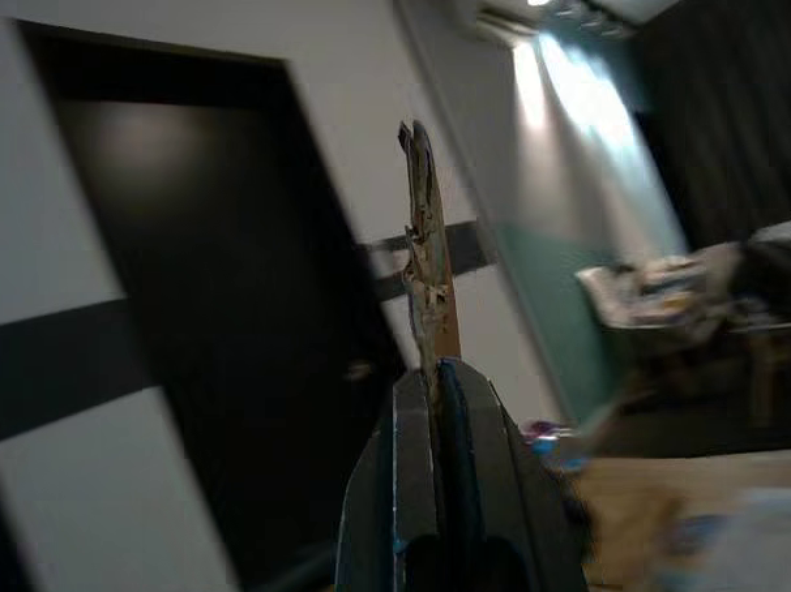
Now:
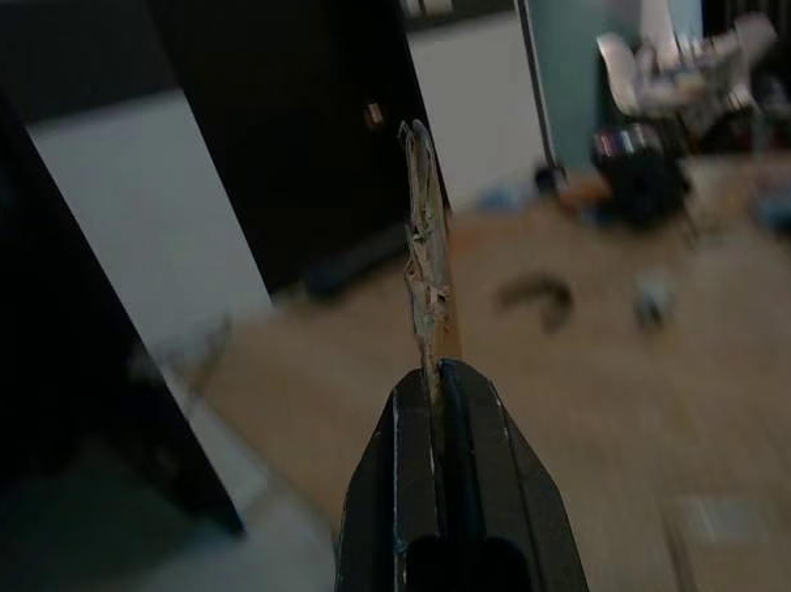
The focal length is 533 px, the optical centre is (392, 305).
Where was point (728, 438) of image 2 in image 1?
out of view
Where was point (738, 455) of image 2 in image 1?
out of view
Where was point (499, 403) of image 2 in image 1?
on the gripper
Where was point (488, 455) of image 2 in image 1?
on the gripper
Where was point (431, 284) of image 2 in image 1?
moved
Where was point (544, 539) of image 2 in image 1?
on the gripper
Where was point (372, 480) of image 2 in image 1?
on the gripper
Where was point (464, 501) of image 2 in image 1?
on the gripper
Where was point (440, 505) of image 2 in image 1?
on the gripper
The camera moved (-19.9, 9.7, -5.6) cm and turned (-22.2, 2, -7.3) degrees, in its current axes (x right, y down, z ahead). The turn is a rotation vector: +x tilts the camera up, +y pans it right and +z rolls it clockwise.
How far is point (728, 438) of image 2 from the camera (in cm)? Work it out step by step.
In image 1: out of view, so can't triangulate
Depth by eye ≈ 27.9 cm
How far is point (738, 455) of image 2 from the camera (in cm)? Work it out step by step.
In image 1: out of view, so can't triangulate
Depth by eye ≈ 26.7 cm
